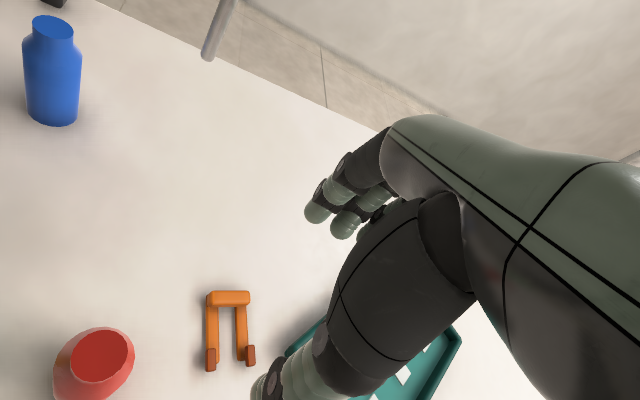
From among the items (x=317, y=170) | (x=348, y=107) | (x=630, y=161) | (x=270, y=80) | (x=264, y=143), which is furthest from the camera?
(x=630, y=161)

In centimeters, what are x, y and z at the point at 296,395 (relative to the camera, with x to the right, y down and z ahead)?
(-0.9, 7.2, 12.5)

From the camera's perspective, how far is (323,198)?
0.721 ft

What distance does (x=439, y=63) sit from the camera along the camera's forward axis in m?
2.795

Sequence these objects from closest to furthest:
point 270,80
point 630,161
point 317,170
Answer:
point 317,170 < point 270,80 < point 630,161

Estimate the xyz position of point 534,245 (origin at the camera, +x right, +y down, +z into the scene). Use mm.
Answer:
(42, 9, 66)

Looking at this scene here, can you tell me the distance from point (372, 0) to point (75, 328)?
2.616 m

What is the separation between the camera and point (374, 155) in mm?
164

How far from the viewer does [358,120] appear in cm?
233.4

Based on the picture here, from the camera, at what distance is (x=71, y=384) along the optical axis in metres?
0.181

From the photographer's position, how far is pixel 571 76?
2.988 m

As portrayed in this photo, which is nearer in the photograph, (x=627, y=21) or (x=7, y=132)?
(x=7, y=132)

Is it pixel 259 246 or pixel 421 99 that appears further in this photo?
pixel 421 99

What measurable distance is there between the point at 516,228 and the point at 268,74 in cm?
212.7

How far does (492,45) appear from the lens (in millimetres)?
2688

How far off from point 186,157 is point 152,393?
0.782 feet

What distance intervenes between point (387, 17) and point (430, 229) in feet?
9.013

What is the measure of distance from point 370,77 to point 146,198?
271.1 centimetres

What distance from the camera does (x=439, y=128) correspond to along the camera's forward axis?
0.116 metres

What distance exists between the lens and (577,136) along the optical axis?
3657 mm

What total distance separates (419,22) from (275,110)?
7.969 ft

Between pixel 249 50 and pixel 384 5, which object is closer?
pixel 249 50

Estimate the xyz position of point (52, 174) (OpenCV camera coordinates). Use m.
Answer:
(-0.240, -0.023, 0.304)
